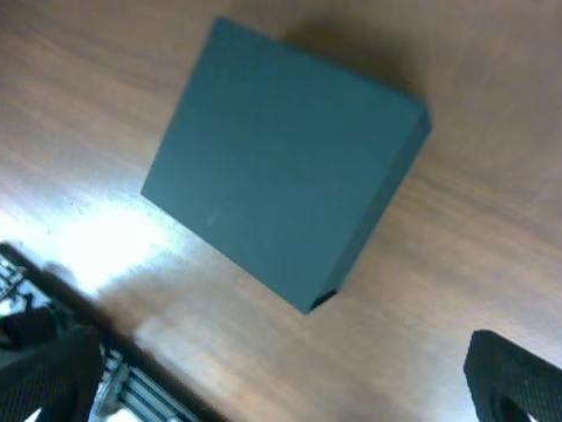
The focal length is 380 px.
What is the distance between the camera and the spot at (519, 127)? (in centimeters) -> 31.3 centimeters
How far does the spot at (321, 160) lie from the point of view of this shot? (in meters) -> 0.298 meters
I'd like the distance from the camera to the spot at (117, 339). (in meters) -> 0.512 meters
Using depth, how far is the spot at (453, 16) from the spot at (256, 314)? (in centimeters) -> 35.0 centimeters
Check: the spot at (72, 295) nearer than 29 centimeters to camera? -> no
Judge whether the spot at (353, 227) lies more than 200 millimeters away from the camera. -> yes
